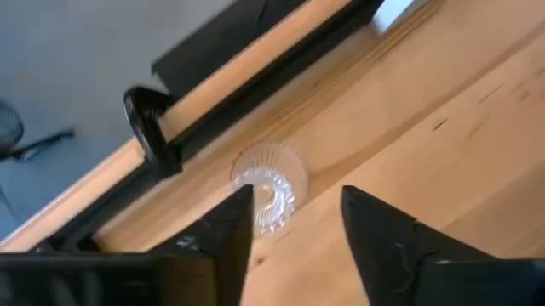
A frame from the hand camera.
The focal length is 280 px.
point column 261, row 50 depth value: 22.8 centimeters
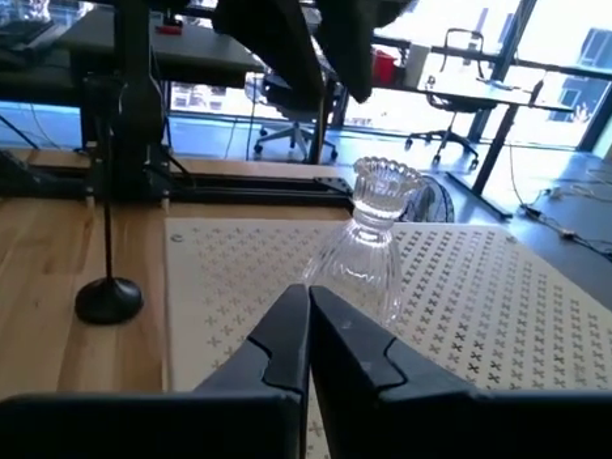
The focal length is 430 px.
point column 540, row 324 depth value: 29.8 centimeters
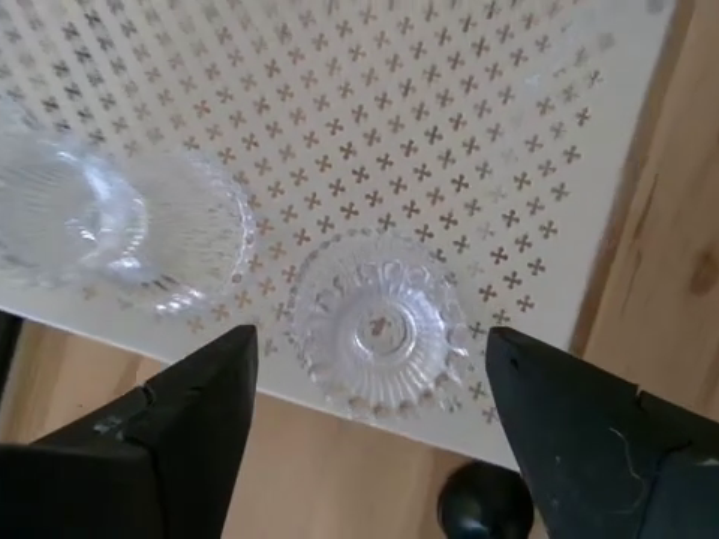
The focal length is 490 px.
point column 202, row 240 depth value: 18.8 centimeters
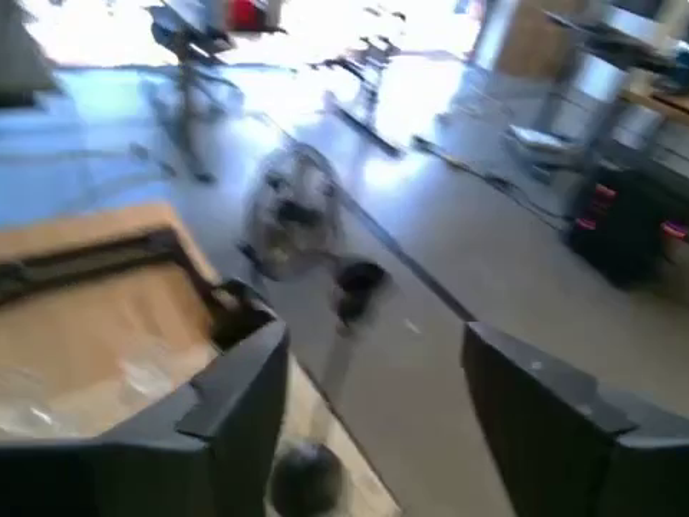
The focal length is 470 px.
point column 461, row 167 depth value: 335.8 centimeters
